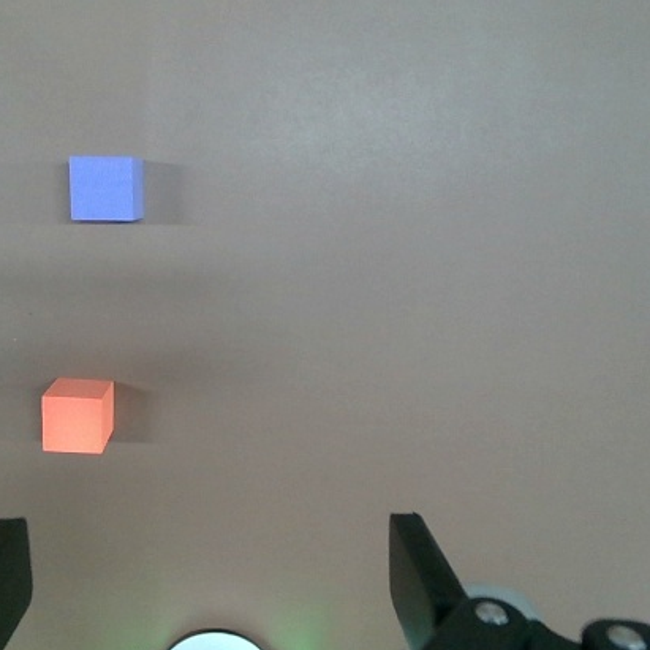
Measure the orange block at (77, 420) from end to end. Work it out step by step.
Real size ~ 7.5 cm
Endpoints: (77, 380), (77, 451)
Size in pixels = 451 - 380 = 71 px
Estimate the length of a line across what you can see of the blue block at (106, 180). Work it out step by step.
Real size ~ 5.8 cm
Endpoints: (106, 157), (106, 220)
Size in pixels = 220 - 157 = 63 px
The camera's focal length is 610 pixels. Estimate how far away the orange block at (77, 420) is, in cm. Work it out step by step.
Distance = focal length * real size / size in pixels = 610 * 7.5 / 71 = 64.4 cm
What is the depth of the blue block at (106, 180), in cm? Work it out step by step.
Distance = focal length * real size / size in pixels = 610 * 5.8 / 63 = 56.2 cm
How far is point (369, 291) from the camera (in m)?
0.66
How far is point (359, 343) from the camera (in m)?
0.67
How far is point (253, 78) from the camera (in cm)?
60.9
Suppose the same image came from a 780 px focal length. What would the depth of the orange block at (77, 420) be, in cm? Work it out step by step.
Distance = focal length * real size / size in pixels = 780 * 7.5 / 71 = 82.4 cm
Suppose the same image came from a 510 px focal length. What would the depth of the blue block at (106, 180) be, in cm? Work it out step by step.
Distance = focal length * real size / size in pixels = 510 * 5.8 / 63 = 47.0 cm
